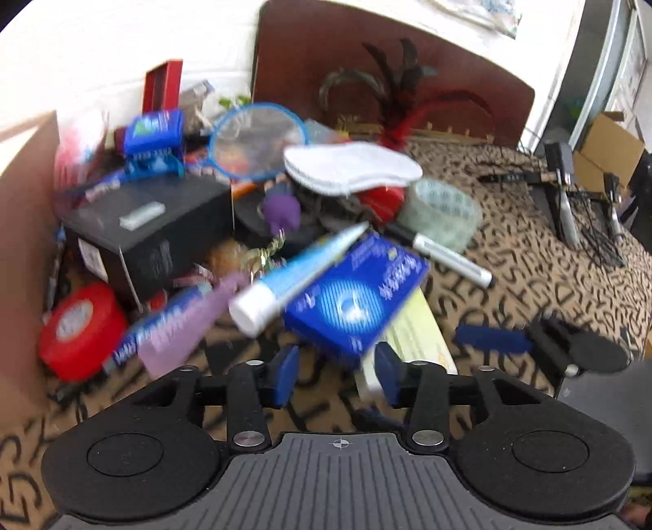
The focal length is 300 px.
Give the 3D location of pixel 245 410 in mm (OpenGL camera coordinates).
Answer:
(-24, -35, -72)

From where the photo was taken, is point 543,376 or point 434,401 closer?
point 434,401

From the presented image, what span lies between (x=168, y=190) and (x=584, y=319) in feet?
1.456

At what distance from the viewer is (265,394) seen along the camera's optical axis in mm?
93

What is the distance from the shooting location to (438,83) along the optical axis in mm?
521

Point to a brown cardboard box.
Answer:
[25,252]

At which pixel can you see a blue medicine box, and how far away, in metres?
(359, 293), 0.196 metres

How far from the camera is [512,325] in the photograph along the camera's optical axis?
0.823 feet

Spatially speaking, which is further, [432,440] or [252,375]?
[252,375]

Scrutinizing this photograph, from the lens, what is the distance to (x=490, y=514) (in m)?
0.036

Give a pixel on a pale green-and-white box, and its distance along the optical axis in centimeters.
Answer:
(411, 337), 19.9 centimeters

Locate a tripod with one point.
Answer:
[570,192]

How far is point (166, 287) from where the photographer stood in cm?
17.0

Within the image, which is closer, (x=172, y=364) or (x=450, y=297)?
(x=172, y=364)

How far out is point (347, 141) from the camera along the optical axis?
0.332m

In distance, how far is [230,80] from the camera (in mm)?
364

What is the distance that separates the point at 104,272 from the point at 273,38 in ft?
1.291

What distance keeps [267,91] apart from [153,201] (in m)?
0.321

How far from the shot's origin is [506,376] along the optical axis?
8.5cm

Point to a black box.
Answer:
(151, 232)

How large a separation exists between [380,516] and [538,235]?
1.609ft

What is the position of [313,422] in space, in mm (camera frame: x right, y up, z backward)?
(-15, -85, -164)

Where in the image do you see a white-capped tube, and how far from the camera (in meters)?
(292, 277), 0.207 meters
